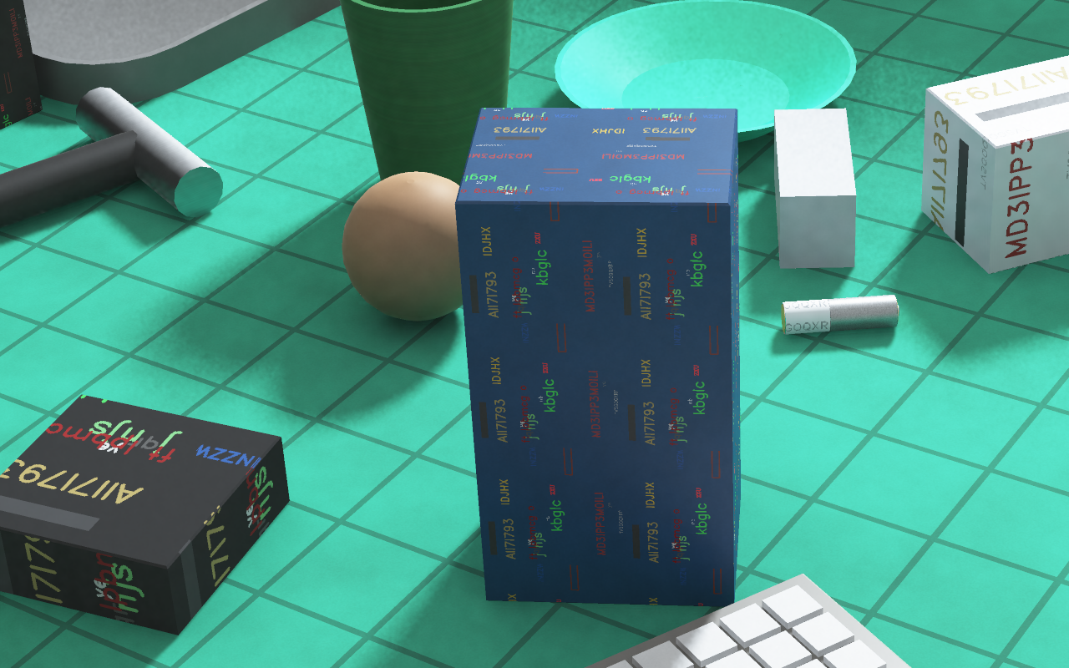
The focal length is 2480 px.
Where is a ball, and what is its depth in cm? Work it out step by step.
Position in the image: (406, 246)
Endpoints: (399, 174), (403, 319)
Size in pixels = sqrt((403 - 399)^2 + (319 - 174)^2) = 145 px
Actual size ≈ 6.4 cm
Distance = focal length * actual size / size in pixels = 2480 * 6.4 / 145 = 109.5 cm
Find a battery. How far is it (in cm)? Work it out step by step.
Position in the image: (839, 314)
Endpoints: (782, 318), (898, 310)
Size in pixels = sqrt((898 - 782)^2 + (318 - 310)^2) = 116 px
Actual size ≈ 5.1 cm
Distance = focal length * actual size / size in pixels = 2480 * 5.1 / 116 = 109.0 cm
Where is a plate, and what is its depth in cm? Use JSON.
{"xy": [708, 61], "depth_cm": 131.9}
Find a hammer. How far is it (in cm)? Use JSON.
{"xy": [111, 164], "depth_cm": 122.5}
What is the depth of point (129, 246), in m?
1.193
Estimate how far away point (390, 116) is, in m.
1.176
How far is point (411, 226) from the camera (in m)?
1.081
